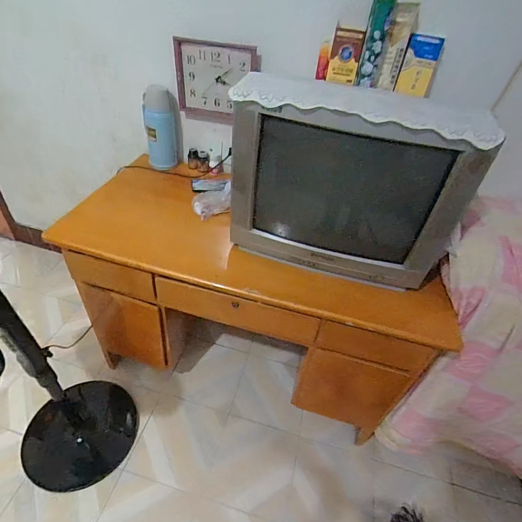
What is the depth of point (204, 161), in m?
1.302
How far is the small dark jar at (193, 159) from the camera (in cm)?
133.8
